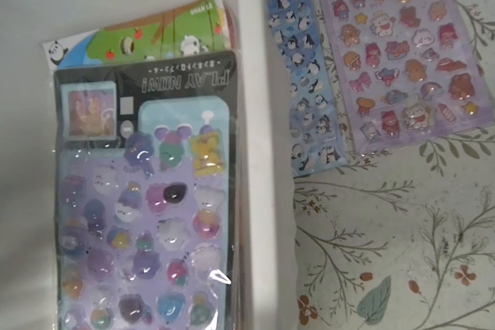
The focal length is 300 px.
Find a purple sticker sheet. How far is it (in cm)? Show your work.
Pixel: (416, 95)
Endpoints: (331, 42), (457, 11)
Size in the image = sqrt((457 - 331)^2 + (42 - 11)^2) = 130 px
Actual size: about 9.8 cm
Distance = focal length * actual size / size in the image = 300 * 9.8 / 130 = 22.6 cm
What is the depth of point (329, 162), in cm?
22.3
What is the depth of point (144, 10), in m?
0.12
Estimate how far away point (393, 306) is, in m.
0.20
